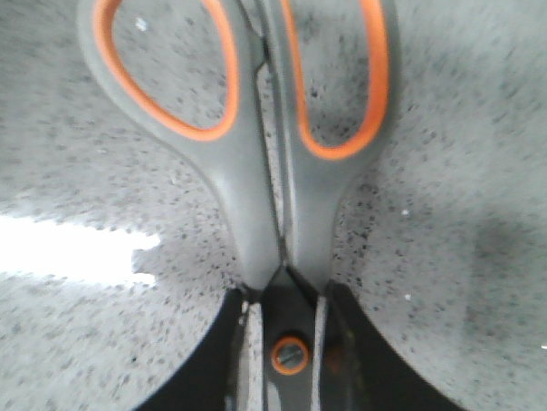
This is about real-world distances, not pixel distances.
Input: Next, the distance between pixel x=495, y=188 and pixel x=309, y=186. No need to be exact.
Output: 134mm
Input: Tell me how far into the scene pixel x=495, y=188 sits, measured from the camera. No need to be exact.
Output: 213mm
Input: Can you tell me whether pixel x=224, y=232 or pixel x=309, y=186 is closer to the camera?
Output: pixel x=309, y=186
